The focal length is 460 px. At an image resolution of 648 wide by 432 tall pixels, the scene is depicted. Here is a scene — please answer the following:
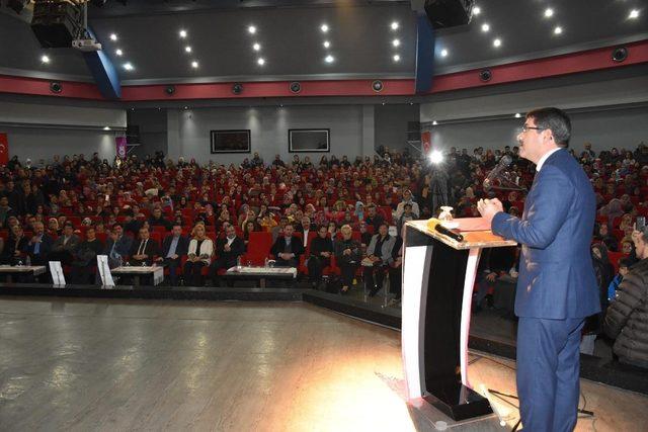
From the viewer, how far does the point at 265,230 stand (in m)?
8.01

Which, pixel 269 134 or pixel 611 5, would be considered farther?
pixel 269 134

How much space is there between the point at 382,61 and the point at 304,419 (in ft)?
48.1

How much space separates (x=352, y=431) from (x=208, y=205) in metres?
7.35

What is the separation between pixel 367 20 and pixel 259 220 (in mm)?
8387

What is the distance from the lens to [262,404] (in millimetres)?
2781

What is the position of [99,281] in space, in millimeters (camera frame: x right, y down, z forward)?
(-3265, 958, 6762)

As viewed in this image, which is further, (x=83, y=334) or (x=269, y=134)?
(x=269, y=134)

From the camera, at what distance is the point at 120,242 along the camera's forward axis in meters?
7.16

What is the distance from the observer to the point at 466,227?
7.61ft

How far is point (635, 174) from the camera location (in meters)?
10.7

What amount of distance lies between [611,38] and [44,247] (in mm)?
14026

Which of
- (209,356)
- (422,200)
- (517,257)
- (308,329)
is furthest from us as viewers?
(422,200)

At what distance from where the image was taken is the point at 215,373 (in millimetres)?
3234

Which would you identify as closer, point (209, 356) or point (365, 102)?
point (209, 356)

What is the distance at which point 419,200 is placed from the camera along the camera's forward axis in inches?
410

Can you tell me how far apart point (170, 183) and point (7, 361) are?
10565mm

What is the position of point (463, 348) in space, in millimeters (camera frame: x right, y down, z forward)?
(805, 767, 2688)

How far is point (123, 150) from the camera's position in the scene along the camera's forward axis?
19.3 metres

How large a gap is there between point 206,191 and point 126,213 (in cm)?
239

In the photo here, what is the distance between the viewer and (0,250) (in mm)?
7570

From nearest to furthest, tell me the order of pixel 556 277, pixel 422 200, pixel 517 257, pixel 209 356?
pixel 556 277
pixel 209 356
pixel 517 257
pixel 422 200

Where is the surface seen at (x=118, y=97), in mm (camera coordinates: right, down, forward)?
(-7518, -4344, 17031)
